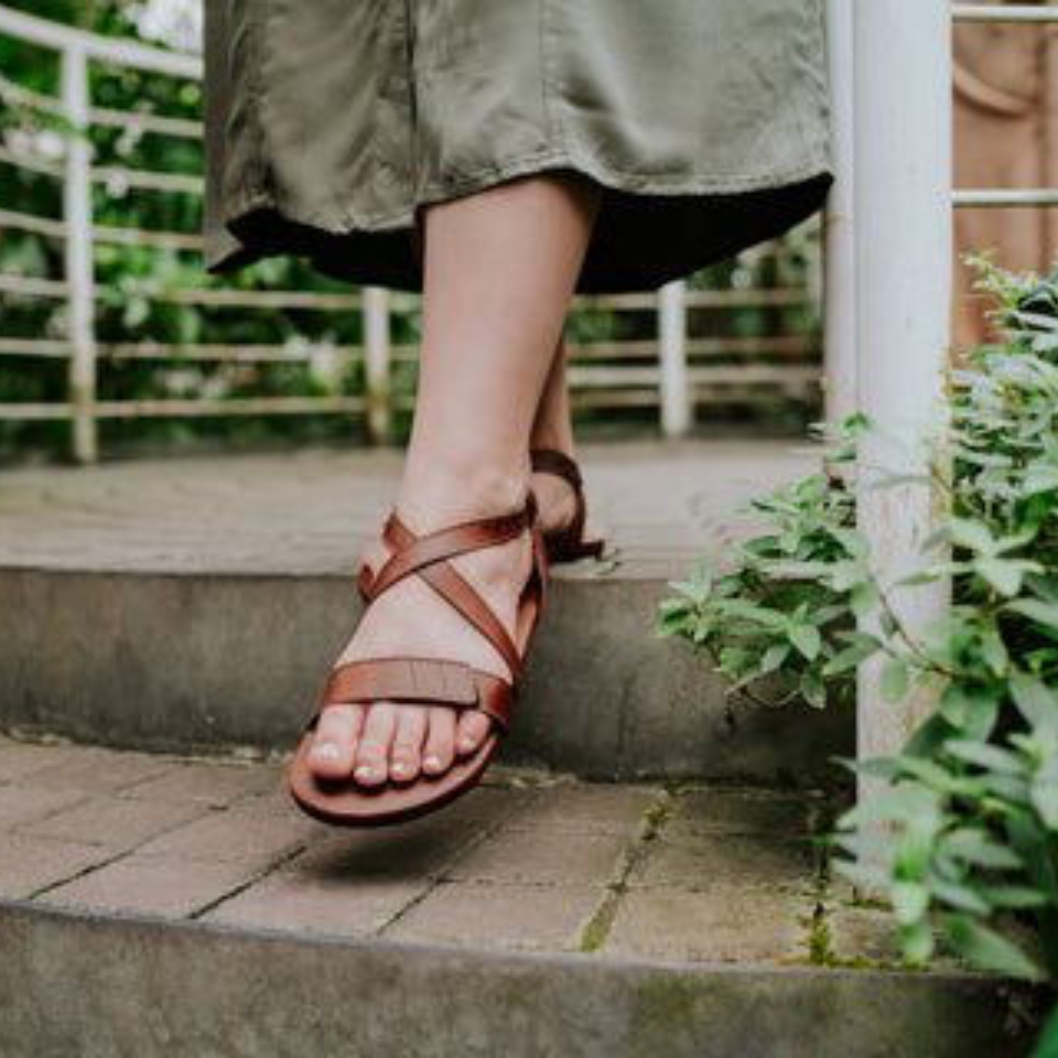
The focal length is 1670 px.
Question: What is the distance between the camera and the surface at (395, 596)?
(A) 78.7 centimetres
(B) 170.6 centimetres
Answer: A

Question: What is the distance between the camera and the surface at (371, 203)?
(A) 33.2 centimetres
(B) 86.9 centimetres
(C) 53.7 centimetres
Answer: B

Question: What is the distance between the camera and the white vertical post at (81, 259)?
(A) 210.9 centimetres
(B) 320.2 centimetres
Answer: A

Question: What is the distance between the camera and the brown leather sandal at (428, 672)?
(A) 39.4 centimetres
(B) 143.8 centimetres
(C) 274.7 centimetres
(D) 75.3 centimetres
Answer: D

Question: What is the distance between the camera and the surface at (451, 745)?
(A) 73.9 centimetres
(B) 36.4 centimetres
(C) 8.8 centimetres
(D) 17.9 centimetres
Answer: A

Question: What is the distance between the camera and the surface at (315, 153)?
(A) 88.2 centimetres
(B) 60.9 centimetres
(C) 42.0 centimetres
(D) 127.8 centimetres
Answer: A

